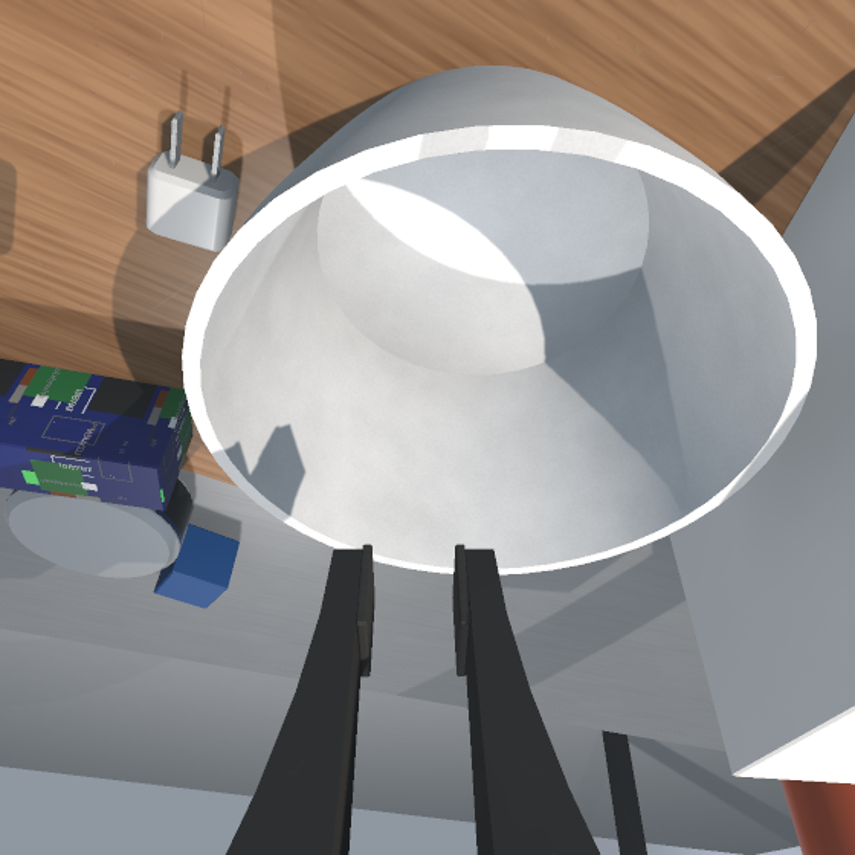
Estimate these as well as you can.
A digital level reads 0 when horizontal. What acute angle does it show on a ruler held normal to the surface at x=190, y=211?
Approx. 90 degrees
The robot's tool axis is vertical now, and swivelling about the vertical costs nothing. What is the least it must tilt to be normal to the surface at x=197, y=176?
Approx. 89 degrees
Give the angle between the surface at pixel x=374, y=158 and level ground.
Approx. 1 degree
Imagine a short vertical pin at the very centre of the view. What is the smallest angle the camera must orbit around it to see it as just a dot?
Approx. 48 degrees
